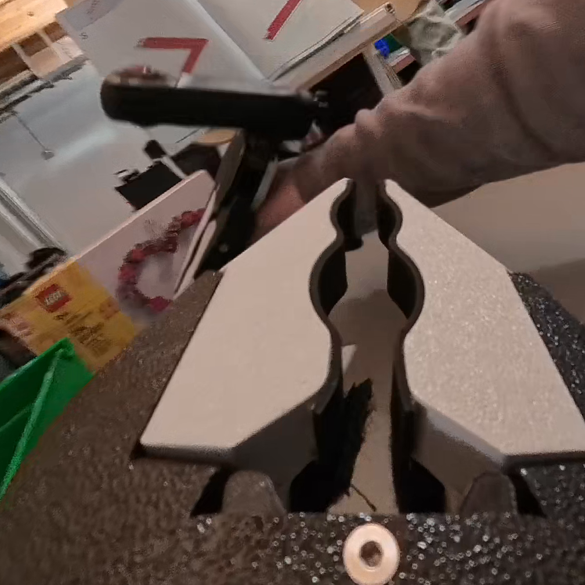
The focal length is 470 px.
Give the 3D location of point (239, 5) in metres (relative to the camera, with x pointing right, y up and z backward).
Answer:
(-0.053, 0.295, -0.451)

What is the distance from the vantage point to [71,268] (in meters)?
0.456

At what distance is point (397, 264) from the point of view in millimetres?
101

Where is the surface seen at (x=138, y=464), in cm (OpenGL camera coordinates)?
(-1.9, -2.2, -7.0)

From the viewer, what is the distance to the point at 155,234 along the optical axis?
46.4cm

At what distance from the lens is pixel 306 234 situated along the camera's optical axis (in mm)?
107

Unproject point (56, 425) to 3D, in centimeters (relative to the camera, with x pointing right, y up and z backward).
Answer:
(-3.3, -1.8, -7.7)

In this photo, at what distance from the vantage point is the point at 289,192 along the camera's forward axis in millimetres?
289

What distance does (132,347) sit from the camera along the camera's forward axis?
0.282 ft

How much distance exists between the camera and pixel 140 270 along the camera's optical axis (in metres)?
0.470

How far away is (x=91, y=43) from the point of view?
0.453 meters

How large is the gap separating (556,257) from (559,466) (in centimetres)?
23.0

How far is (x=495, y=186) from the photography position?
1.211ft
